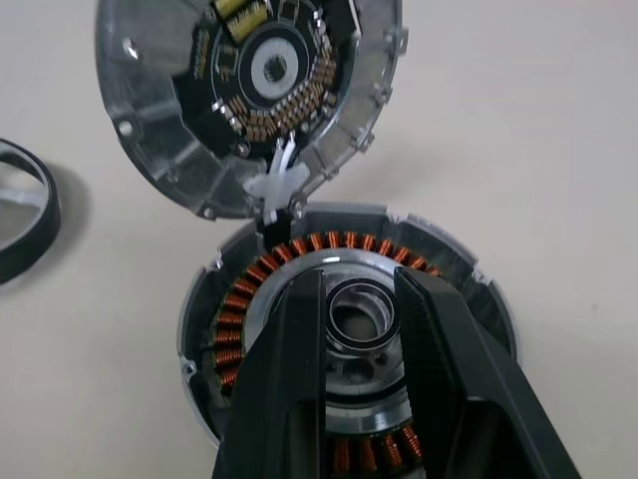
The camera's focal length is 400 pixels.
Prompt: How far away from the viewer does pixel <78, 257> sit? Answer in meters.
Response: 0.161 m.

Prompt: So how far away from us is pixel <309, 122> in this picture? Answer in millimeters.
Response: 126 mm.

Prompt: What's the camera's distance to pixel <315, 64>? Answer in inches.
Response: 4.5 in.

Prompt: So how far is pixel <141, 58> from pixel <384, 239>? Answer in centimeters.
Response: 8.8 cm.

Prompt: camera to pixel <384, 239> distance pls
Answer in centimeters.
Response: 13.5 cm.

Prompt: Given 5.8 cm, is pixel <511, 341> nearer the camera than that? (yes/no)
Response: No.

